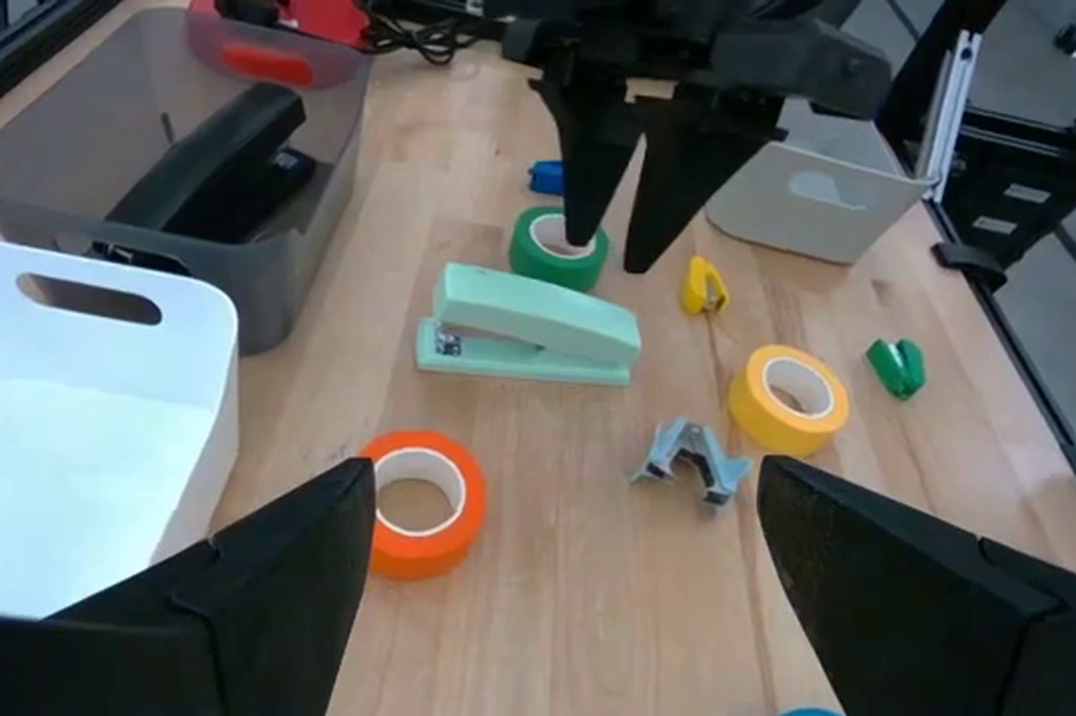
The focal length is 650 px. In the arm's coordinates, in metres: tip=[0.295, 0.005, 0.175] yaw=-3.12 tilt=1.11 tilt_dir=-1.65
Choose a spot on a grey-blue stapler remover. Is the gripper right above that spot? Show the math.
Grey-blue stapler remover: at (697, 459)
Spot straight below the gripper: below the image
Offset right in the image ≈ 0.120 m
Offset up in the image ≈ 0.128 m
Image right, in the arm's axes = (cos(yaw), sin(yaw)) = (cos(-3.12), sin(-3.12)) = (-1.000, -0.022)
Image up, in the arm's axes = (-sin(yaw), cos(yaw)) = (0.022, -1.000)
Move = offset right × image right + offset up × image up = 0.120 × (-1.000, -0.022) + 0.128 × (0.022, -1.000) = (-0.117, -0.131) m
Target = tip + move = (0.295, 0.005) + (-0.117, -0.131) = (0.178, -0.126) m
Length of the move = √((-0.117)² + (-0.131)²) = 0.176 m
Lined up (within 0.02 m)? 0.176 ≥ 0.02, so no
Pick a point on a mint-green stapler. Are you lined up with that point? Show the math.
Mint-green stapler: at (530, 330)
Spot straight below the gripper: below the image
Offset right in the image ≈ 0.028 m
Offset up in the image ≈ 0.178 m
Image right, in the arm's axes = (cos(yaw), sin(yaw)) = (cos(-3.12), sin(-3.12)) = (-1.000, -0.022)
Image up, in the arm's axes = (-sin(yaw), cos(yaw)) = (0.022, -1.000)
Move = offset right × image right + offset up × image up = 0.028 × (-1.000, -0.022) + 0.178 × (0.022, -1.000) = (-0.024, -0.179) m
Target = tip + move = (0.295, 0.005) + (-0.024, -0.179) = (0.271, -0.174) m
Length of the move = √((-0.024)² + (-0.179)²) = 0.181 m
Lined up (within 0.02 m)? 0.181 ≥ 0.02, so no
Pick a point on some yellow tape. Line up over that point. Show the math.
Yellow tape: at (793, 391)
Spot straight below the gripper: below the image
Offset right in the image ≈ 0.190 m
Offset up in the image ≈ 0.183 m
Image right, in the arm's axes = (cos(yaw), sin(yaw)) = (cos(-3.12), sin(-3.12)) = (-1.000, -0.022)
Image up, in the arm's axes = (-sin(yaw), cos(yaw)) = (0.022, -1.000)
Move = offset right × image right + offset up × image up = 0.190 × (-1.000, -0.022) + 0.183 × (0.022, -1.000) = (-0.186, -0.187) m
Target = tip + move = (0.295, 0.005) + (-0.186, -0.187) = (0.109, -0.182) m
Length of the move = √((-0.186)² + (-0.187)²) = 0.264 m
Lined up before moving (within 0.02 m)? 0.264 ≥ 0.02, so no
